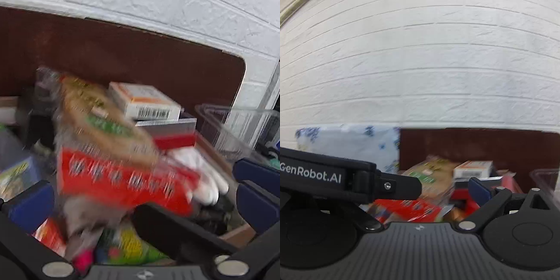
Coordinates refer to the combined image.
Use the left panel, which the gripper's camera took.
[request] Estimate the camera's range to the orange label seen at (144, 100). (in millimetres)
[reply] around 353 millimetres
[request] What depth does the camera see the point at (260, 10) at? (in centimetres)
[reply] around 57.2 centimetres
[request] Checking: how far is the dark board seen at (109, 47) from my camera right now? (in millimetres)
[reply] around 404 millimetres
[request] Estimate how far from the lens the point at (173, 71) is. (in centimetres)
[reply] around 48.2 centimetres
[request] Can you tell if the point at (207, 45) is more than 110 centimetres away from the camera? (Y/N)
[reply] N
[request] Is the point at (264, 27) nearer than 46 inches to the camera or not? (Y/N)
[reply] Y
